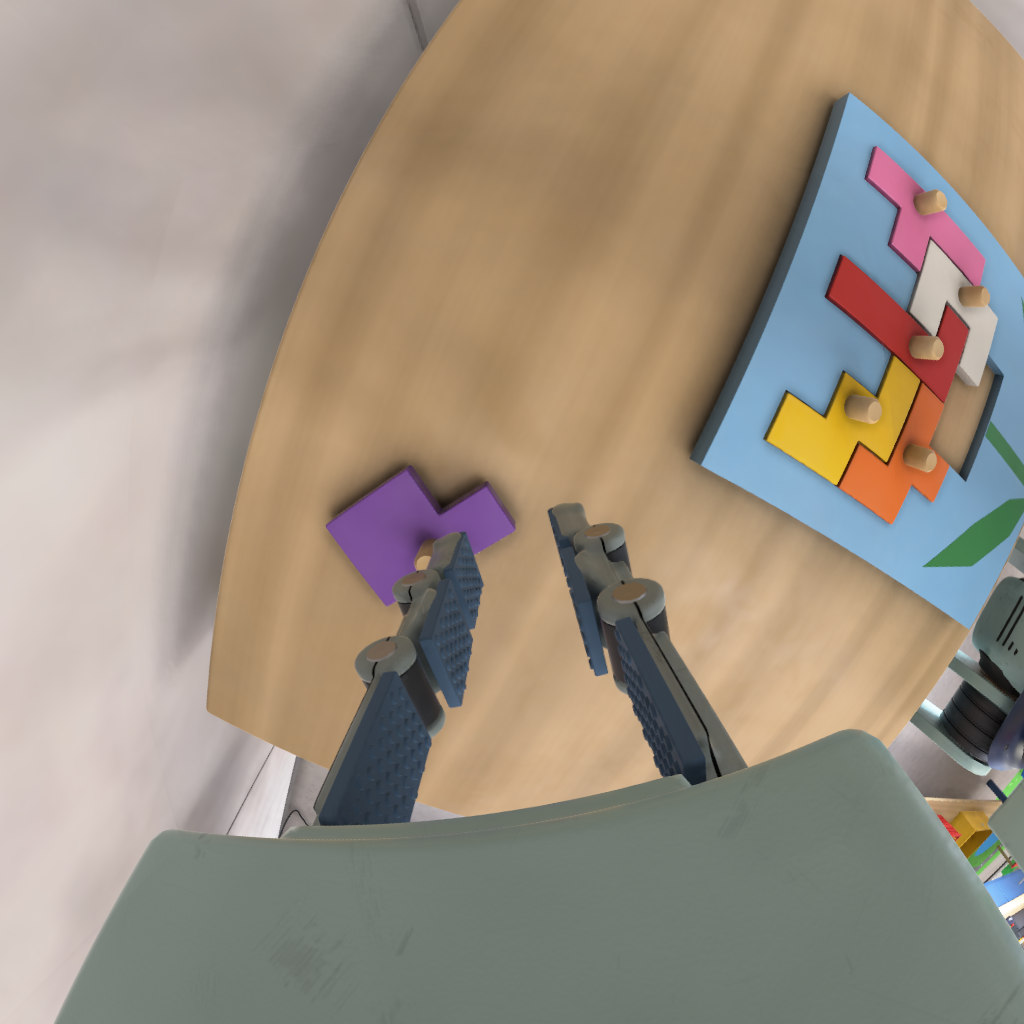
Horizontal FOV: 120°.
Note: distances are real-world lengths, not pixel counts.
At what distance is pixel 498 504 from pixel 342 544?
0.08m

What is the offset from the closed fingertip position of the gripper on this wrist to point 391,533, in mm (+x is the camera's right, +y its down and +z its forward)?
(-62, -10, 73)

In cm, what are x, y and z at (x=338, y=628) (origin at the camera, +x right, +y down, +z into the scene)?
(-10.3, 6.9, 27.3)

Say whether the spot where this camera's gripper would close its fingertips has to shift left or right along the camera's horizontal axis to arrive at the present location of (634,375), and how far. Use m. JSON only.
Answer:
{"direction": "right", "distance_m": 0.059}

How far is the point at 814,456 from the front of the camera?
21.9cm

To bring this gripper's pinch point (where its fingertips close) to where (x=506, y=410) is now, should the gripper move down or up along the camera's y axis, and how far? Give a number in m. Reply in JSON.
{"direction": "up", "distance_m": 0.070}

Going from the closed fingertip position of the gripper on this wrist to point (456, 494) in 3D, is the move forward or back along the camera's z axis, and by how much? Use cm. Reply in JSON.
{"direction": "forward", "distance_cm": 7.9}

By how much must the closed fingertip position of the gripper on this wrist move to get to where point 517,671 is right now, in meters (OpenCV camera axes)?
(0.002, 0.074, 0.111)

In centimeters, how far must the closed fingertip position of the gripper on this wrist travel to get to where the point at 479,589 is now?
2.1

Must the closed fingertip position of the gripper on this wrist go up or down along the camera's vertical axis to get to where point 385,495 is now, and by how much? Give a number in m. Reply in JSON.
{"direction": "up", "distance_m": 0.029}

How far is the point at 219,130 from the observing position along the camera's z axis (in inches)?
5.29

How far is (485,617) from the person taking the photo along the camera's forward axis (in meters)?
0.27

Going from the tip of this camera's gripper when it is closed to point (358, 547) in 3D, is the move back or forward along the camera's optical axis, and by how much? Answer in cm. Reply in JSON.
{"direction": "forward", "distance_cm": 7.5}

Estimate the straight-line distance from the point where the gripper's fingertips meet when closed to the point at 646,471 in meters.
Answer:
0.11

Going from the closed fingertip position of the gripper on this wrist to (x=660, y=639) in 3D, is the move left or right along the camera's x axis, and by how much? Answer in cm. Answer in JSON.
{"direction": "right", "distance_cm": 3.1}

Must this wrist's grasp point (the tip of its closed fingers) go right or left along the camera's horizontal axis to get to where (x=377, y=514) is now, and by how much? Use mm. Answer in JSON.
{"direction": "left", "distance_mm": 68}

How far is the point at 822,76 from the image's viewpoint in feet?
0.55

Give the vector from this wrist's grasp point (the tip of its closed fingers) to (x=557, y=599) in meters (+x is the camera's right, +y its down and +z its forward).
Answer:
(0.024, 0.028, 0.097)

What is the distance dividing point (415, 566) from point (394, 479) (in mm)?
44

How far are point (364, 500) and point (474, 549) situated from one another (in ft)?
0.20
